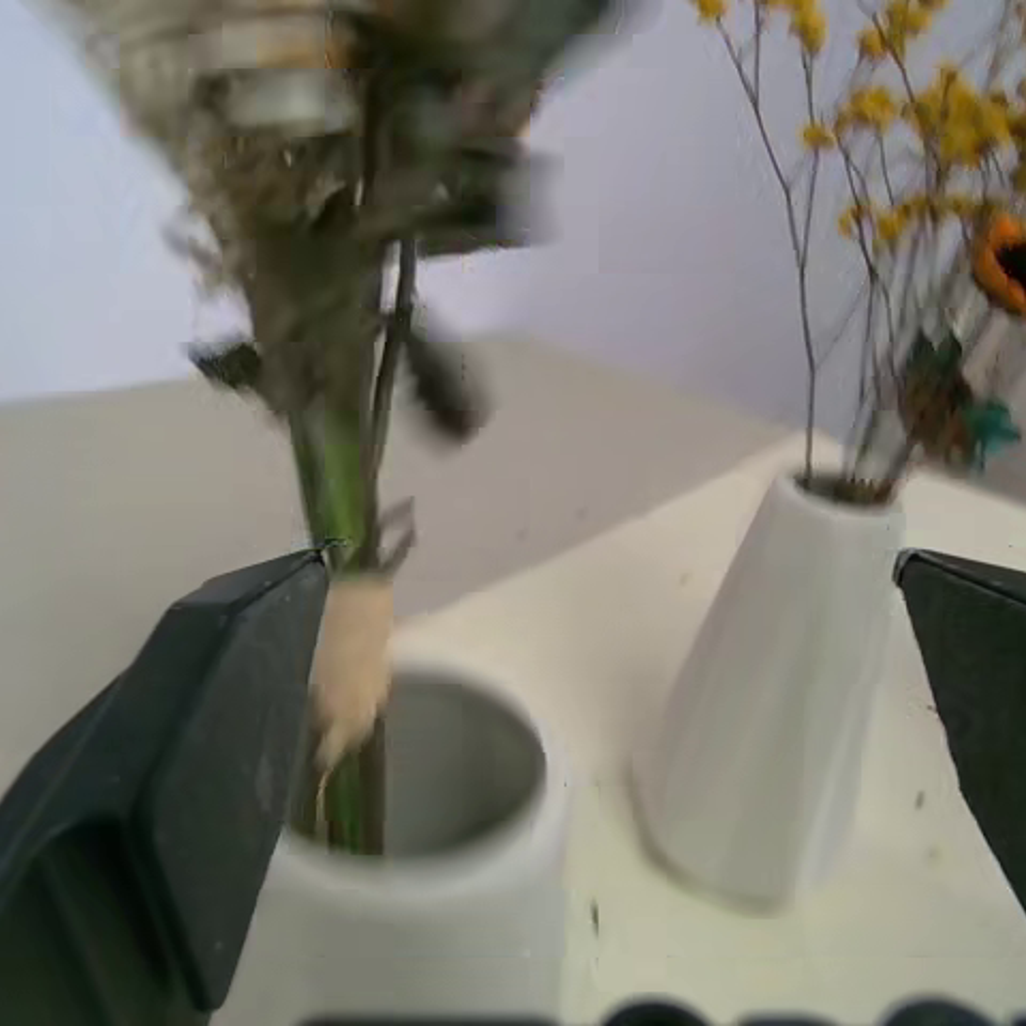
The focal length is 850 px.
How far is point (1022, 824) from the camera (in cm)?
7.9
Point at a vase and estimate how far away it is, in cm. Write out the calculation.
Position in the image: (751, 768)
Edges: (685, 667), (869, 718)
Span in pixels = √((869 − 685)² + (718 − 667)²) = 191 px
Real span ≈ 5.9 cm
Depth = focal length × real span / span in pixels = 850 × 5.9 / 191 = 26.3 cm
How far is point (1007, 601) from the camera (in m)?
0.082
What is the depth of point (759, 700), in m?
0.261
